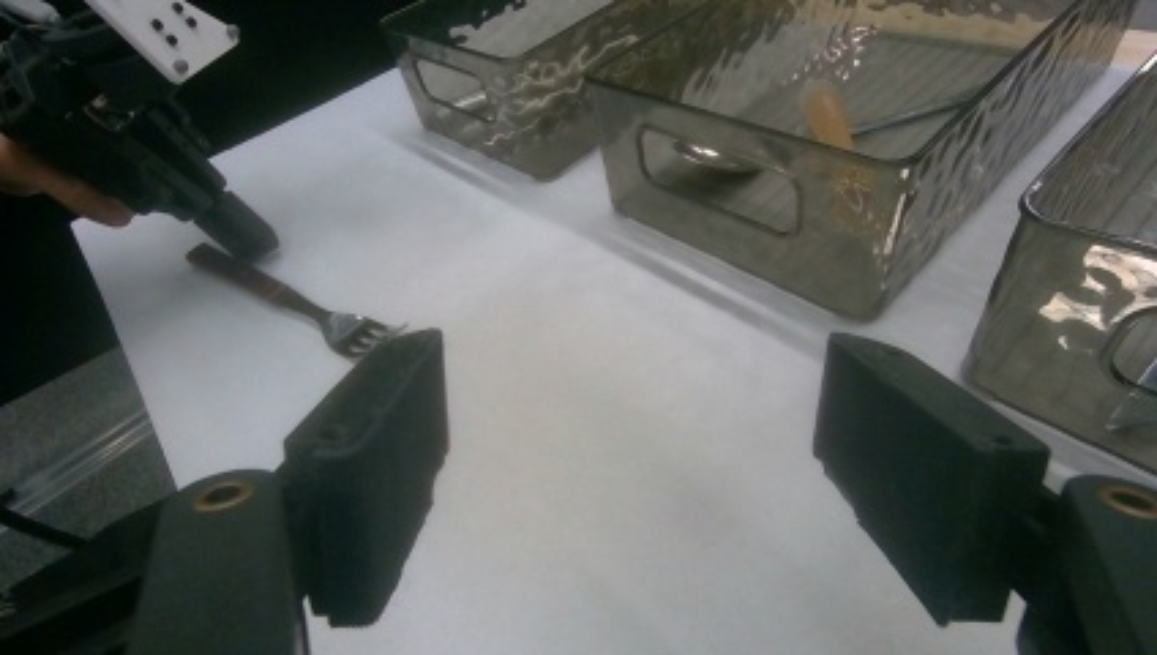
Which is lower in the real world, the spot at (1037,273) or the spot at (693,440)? The spot at (693,440)
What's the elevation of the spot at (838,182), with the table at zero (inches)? ~2.6 inches
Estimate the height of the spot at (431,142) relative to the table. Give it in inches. ~0.0 inches
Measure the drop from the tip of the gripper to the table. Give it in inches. ~4.2 inches
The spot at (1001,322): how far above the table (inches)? ~1.4 inches
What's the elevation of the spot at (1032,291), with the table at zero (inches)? ~2.1 inches
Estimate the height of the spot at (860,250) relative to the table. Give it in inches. ~1.5 inches
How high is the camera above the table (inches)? ~7.6 inches
